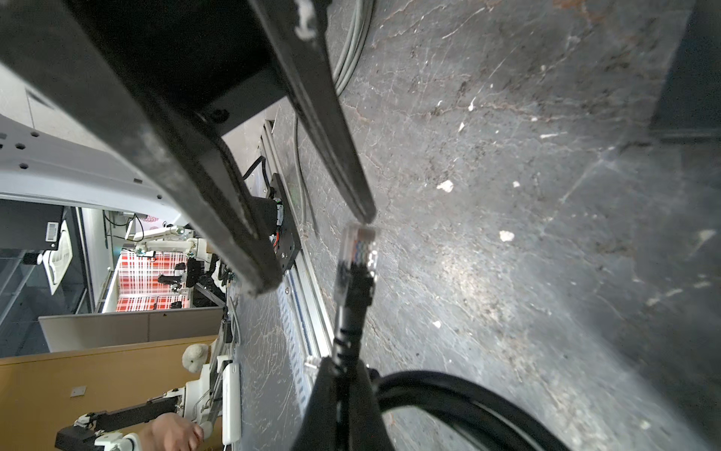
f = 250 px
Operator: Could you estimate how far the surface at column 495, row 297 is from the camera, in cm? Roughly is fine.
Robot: Looks like 14cm.
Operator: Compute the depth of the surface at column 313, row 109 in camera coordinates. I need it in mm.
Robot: The depth is 65mm.
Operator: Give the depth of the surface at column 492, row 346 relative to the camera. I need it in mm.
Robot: I'd estimate 143mm.
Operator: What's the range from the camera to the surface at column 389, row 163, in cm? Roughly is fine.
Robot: I'd estimate 23cm.
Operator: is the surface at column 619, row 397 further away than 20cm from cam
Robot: no
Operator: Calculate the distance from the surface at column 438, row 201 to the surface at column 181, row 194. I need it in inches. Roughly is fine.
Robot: Around 6in, point to point.
